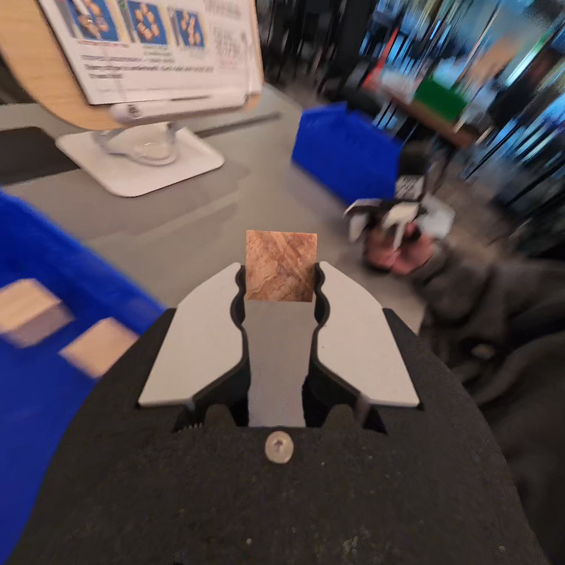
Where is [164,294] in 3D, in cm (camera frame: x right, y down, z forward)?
(-14.8, 1.5, 29.8)

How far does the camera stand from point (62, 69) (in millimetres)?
222

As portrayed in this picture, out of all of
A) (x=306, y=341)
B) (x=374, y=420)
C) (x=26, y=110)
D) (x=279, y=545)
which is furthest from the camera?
(x=26, y=110)

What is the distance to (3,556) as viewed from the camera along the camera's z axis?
0.16 meters

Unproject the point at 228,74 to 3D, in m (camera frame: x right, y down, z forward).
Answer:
(-0.081, -0.313, 0.356)

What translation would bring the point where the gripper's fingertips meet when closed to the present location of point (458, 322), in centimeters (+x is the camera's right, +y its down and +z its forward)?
(35.3, 9.1, 33.1)

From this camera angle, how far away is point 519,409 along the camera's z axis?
1.100ft

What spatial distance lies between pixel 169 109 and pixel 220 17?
167 millimetres

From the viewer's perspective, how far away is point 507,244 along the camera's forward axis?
2596 mm

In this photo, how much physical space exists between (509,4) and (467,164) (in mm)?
1854

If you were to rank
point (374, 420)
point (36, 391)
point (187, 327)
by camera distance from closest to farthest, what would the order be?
point (374, 420)
point (187, 327)
point (36, 391)

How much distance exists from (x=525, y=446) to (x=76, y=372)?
52.6 centimetres

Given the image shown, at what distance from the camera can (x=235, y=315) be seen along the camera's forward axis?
93 millimetres

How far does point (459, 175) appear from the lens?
336.2 centimetres

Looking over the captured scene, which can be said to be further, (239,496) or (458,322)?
(458,322)

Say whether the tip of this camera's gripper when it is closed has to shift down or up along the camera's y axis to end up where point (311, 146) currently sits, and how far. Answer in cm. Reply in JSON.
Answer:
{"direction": "up", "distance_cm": 29.4}

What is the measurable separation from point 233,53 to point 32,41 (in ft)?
0.81

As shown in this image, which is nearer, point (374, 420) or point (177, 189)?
point (374, 420)

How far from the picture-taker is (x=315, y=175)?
1.869 feet

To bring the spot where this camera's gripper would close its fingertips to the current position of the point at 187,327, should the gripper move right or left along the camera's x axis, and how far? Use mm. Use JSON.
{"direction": "left", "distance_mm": 33}

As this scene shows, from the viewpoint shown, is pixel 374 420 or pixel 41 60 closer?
pixel 374 420

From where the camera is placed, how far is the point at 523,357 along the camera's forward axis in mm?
383

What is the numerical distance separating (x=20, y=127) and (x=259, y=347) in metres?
0.50

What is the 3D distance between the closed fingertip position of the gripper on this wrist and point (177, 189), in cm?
35.2

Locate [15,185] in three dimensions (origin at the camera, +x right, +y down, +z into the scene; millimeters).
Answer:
(-353, -128, 314)

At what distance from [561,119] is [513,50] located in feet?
8.97

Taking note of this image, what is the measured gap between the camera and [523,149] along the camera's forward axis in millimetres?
3763
